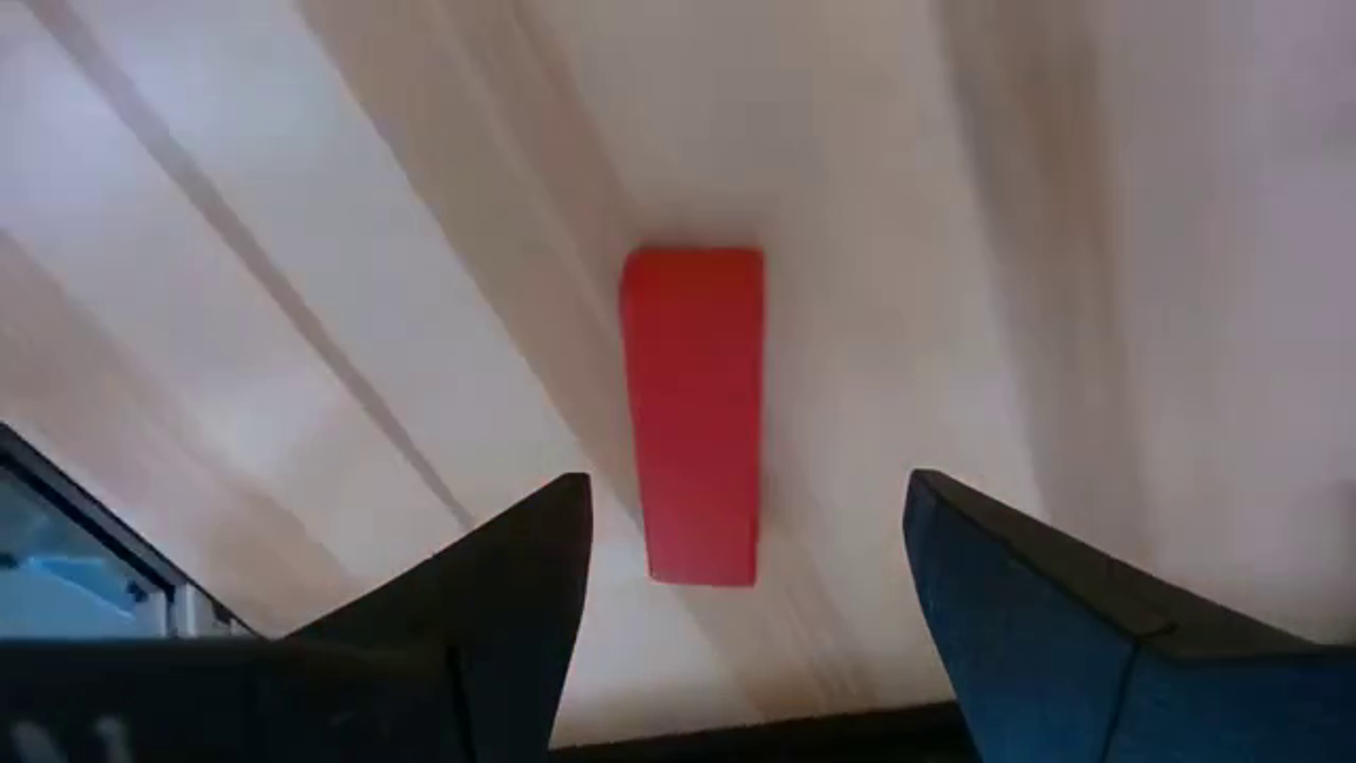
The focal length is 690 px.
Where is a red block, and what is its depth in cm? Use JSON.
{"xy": [689, 287], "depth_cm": 11.6}
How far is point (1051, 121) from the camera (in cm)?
10.8
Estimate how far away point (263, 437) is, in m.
0.17
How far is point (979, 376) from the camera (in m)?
0.14
